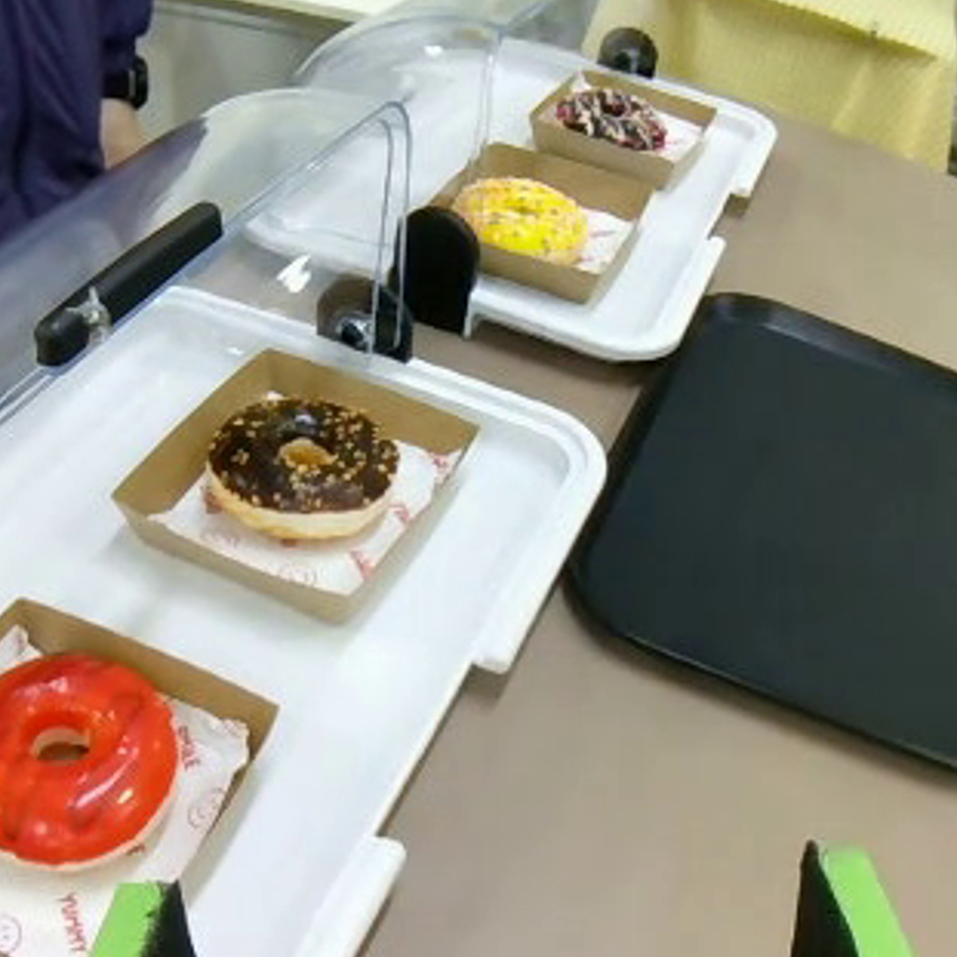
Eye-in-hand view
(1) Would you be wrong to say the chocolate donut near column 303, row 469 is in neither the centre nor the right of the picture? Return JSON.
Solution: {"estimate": "no"}
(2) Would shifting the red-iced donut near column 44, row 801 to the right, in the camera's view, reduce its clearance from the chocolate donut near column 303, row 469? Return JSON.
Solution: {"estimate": "yes"}
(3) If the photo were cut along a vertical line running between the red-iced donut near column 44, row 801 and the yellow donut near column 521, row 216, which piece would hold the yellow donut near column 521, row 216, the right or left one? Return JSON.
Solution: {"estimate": "right"}
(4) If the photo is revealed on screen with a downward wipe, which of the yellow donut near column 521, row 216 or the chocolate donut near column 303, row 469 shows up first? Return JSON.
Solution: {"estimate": "the yellow donut"}
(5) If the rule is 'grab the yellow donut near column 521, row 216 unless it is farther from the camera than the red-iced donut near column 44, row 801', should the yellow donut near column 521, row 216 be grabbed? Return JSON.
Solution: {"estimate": "no"}
